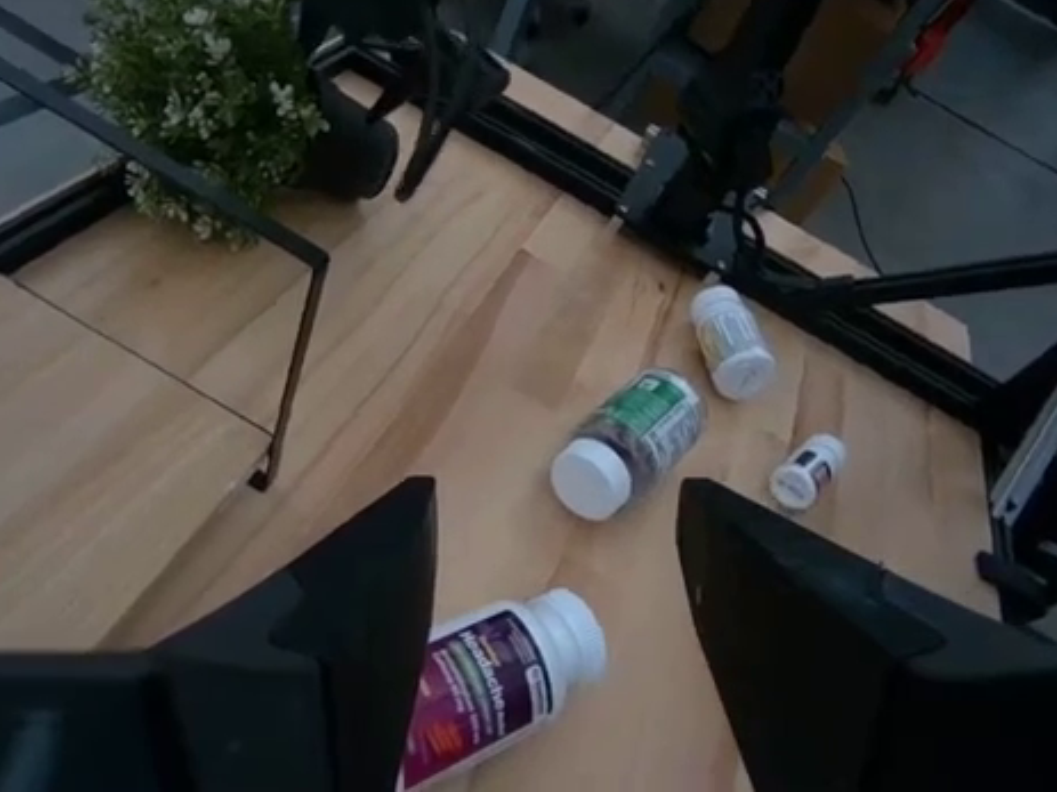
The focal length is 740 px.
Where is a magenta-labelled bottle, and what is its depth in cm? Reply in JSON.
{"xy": [496, 679], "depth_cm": 33.6}
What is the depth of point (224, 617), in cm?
6.5
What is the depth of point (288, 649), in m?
0.059
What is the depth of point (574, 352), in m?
0.590
